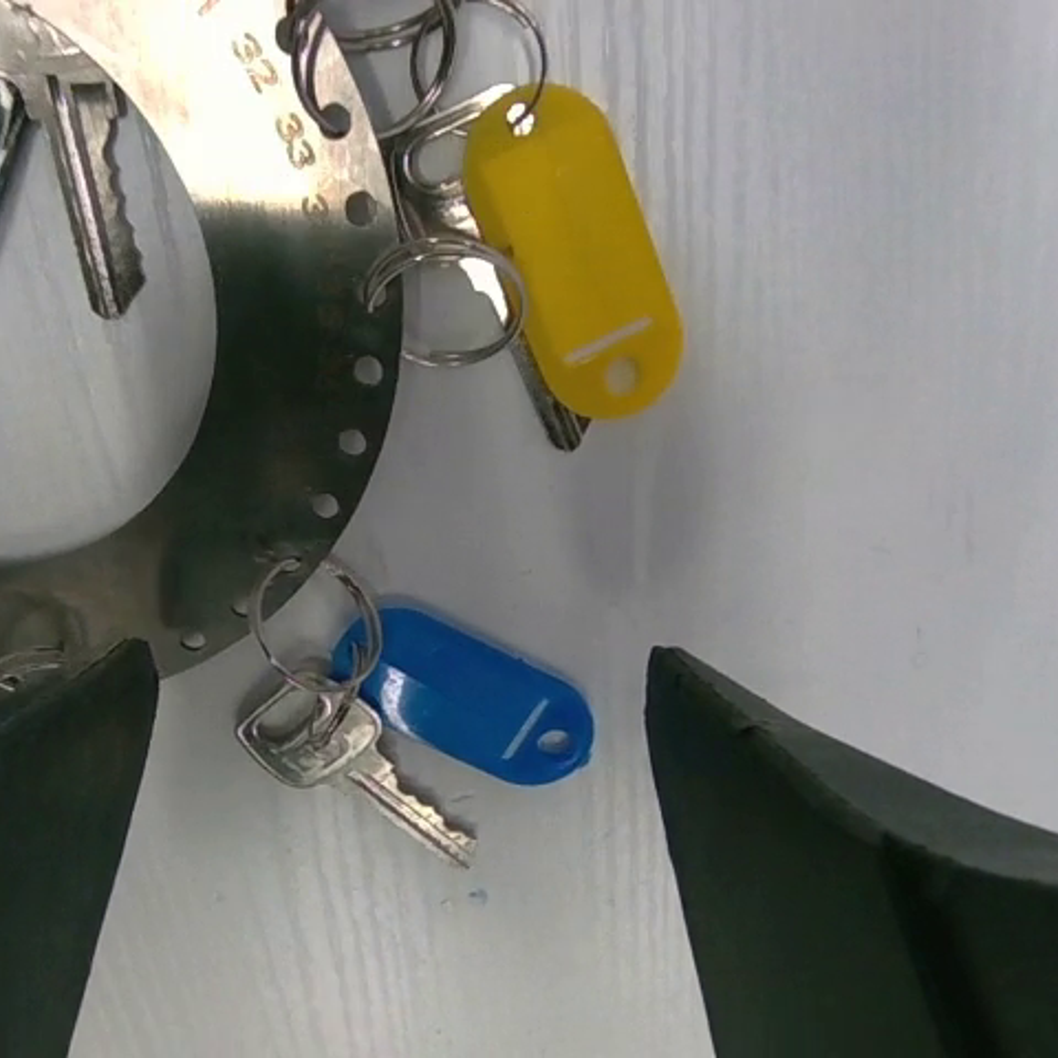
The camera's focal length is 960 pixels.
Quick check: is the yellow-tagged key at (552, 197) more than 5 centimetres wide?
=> No
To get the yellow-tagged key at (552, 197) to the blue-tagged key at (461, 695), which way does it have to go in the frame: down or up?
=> Down
